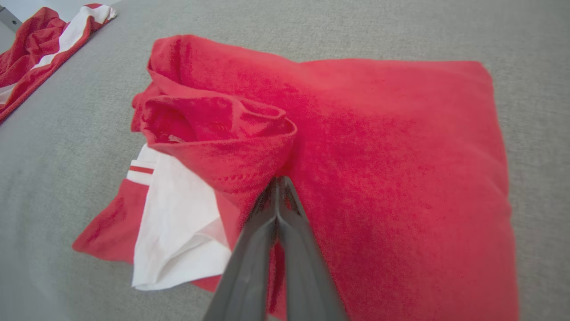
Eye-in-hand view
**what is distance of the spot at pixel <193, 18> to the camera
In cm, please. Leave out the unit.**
26.1

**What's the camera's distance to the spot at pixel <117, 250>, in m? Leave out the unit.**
0.144

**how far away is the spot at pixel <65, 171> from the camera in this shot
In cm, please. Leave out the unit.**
20.0

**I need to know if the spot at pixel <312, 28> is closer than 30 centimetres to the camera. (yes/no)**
yes

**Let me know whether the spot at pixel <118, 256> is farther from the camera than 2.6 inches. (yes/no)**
yes

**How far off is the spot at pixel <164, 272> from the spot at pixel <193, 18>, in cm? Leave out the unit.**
28.4

